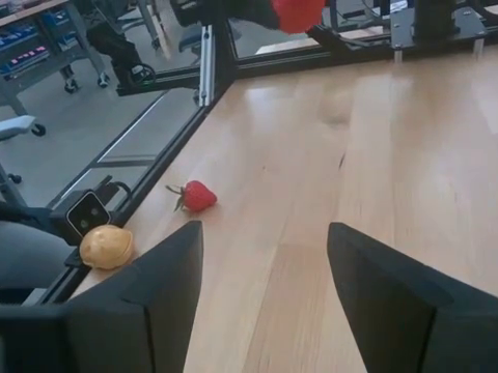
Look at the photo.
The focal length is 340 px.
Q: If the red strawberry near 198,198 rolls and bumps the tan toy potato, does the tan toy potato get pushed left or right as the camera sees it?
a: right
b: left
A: b
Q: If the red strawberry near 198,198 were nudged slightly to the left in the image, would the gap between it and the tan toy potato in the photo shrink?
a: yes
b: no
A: a
